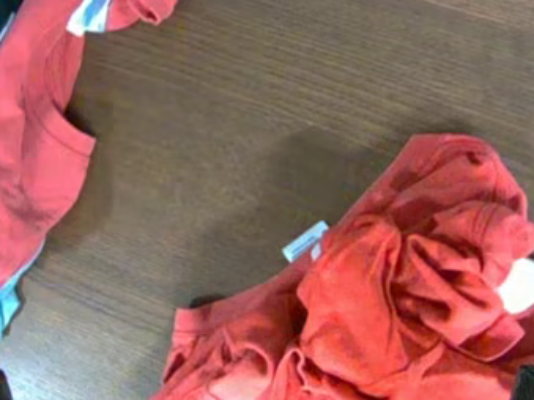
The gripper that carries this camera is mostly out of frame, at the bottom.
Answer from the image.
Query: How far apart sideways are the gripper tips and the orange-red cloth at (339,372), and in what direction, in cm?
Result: 3.6 centimetres right, roughly.
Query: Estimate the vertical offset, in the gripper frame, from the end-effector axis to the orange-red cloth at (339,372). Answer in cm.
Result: It's 10.8 centimetres down in the gripper's frame.
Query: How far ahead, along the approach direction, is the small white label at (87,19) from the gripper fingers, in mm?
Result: About 308 millimetres, forward only.
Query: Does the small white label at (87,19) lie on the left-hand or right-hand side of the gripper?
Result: The small white label at (87,19)? left.
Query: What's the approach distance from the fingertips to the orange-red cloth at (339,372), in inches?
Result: 4.8 inches.
